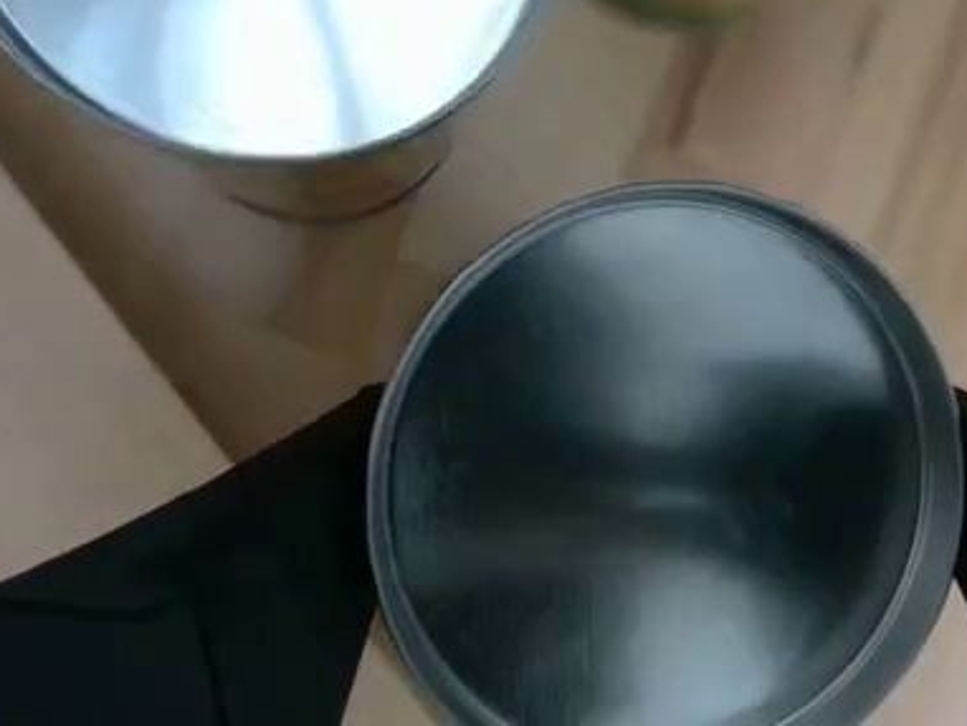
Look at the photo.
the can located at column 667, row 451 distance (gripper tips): 1.8 centimetres.
